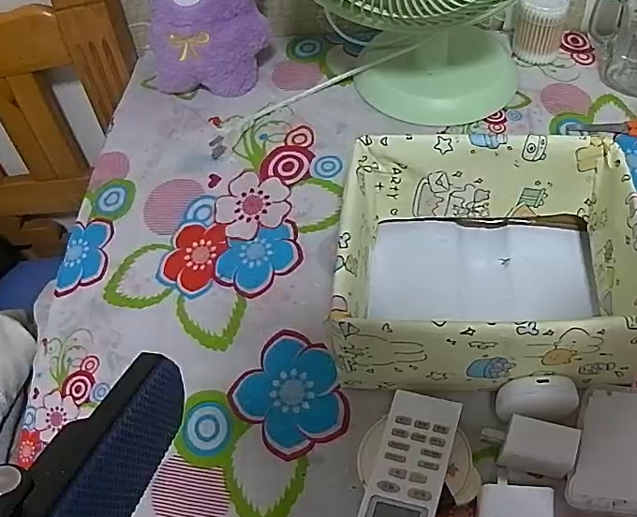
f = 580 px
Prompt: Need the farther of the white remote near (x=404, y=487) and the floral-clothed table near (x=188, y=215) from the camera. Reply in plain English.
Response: The floral-clothed table is more distant.

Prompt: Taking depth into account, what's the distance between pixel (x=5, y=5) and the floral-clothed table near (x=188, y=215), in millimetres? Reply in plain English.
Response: That's roughly 411 mm.

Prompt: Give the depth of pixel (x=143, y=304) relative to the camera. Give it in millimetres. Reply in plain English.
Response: Roughly 454 mm from the viewpoint.

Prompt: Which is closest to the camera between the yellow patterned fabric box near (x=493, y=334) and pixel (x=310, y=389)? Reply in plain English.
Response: The yellow patterned fabric box near (x=493, y=334).

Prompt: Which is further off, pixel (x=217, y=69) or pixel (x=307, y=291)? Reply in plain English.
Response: Pixel (x=217, y=69) is more distant.

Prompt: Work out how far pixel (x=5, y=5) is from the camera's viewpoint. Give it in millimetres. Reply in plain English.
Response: It's 603 mm away.

